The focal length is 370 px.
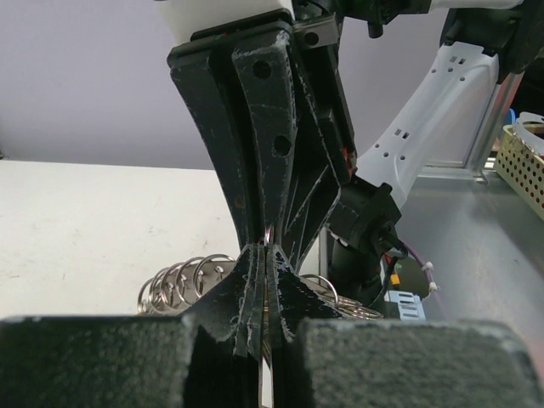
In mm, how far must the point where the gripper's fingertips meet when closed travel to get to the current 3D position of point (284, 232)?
34

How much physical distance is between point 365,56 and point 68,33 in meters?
0.522

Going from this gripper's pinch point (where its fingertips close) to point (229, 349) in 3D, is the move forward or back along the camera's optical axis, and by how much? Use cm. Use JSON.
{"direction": "back", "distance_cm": 10.5}

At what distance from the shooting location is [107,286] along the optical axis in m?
0.479

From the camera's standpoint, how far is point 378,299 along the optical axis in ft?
1.466

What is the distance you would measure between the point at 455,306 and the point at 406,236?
0.132 metres

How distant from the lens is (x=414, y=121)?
0.419 meters

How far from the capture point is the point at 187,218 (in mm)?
589

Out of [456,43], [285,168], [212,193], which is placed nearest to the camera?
[285,168]

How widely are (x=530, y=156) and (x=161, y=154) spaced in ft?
2.195

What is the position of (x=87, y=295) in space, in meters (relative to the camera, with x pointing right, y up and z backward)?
(-0.237, -0.117, -0.467)

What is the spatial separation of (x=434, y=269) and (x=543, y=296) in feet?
0.439

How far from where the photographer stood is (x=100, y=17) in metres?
0.627

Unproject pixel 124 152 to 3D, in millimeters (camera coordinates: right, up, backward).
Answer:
(-309, 108, -770)

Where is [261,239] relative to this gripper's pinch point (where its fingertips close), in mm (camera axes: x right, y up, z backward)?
(-3, 2, -30)

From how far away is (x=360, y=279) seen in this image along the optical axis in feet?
1.502

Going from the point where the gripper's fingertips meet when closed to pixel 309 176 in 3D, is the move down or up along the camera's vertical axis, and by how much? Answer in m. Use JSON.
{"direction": "up", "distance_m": 0.034}

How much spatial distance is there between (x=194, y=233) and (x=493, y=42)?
45.0cm

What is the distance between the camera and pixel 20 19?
640mm

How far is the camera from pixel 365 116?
683 mm

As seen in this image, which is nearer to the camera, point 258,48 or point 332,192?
point 258,48

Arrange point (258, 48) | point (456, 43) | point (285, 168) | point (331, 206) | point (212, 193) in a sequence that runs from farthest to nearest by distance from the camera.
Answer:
point (212, 193) > point (456, 43) > point (331, 206) > point (285, 168) > point (258, 48)

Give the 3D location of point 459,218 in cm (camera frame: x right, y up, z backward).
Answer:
(30.2, -2.4, -59.4)

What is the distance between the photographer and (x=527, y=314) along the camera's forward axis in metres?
0.449

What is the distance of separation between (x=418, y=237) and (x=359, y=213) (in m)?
0.212

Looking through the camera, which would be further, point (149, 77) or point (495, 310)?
point (149, 77)

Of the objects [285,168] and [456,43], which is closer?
[285,168]
